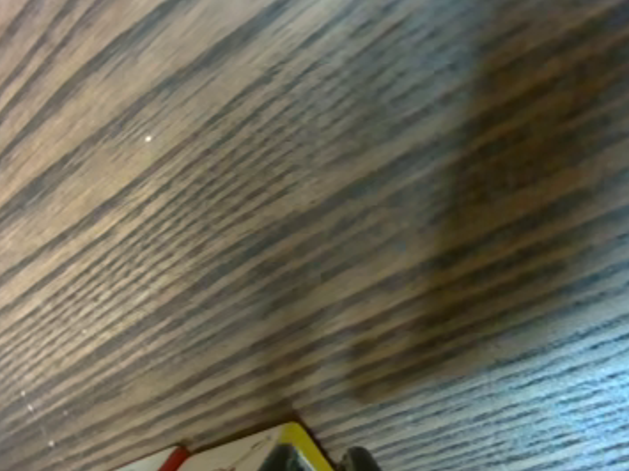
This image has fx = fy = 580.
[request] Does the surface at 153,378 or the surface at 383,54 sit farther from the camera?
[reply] the surface at 153,378
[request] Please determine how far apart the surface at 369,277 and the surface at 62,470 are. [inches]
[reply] 4.0 in
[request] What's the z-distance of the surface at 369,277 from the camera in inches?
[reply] 3.8 in
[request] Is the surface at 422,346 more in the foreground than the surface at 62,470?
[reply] yep
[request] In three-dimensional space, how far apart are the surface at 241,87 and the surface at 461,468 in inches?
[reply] 3.1 in
